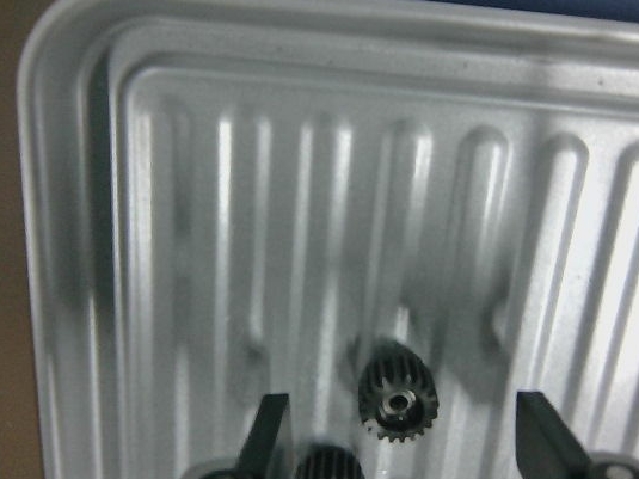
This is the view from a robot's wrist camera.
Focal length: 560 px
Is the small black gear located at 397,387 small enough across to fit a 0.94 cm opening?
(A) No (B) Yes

(A)

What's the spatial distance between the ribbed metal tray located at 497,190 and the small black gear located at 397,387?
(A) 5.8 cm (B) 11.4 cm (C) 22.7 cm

(A)

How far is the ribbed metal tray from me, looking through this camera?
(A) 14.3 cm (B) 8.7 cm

(A)

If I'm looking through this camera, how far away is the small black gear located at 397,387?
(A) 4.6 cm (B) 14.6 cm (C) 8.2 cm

(B)

